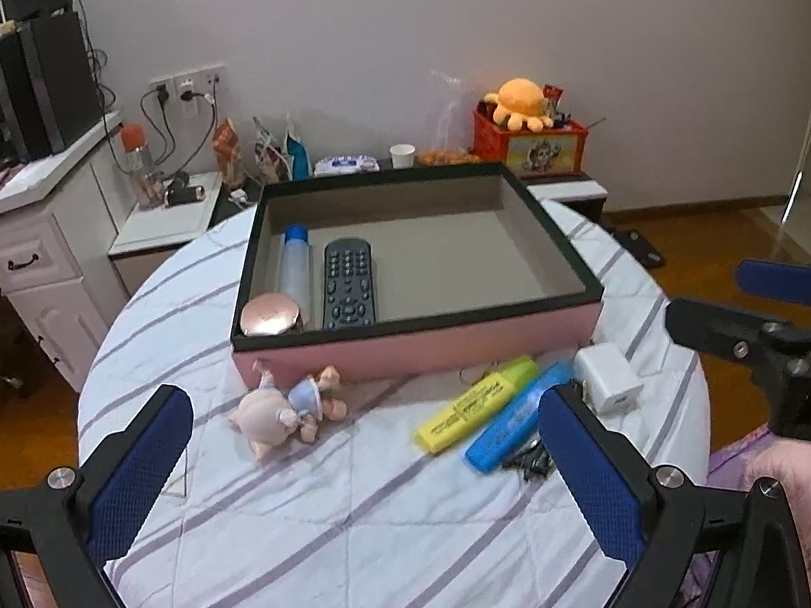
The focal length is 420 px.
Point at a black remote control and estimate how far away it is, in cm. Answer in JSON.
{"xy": [348, 284], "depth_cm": 36.6}
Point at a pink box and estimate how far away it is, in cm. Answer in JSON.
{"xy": [420, 351], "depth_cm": 29.1}
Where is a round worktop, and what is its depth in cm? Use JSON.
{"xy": [372, 534], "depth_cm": 21.0}
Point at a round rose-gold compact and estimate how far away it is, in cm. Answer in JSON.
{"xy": [271, 315], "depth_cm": 29.3}
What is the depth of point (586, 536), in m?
0.185
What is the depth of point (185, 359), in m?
0.326
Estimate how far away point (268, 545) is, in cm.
20.5
